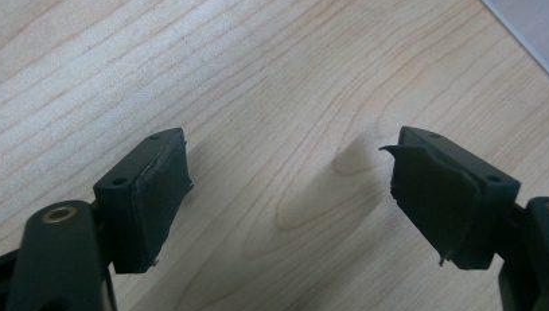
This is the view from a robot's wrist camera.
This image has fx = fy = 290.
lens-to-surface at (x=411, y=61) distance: 11.7 cm
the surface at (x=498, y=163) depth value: 11.8 cm
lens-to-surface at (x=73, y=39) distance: 10.5 cm
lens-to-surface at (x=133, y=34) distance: 10.8 cm
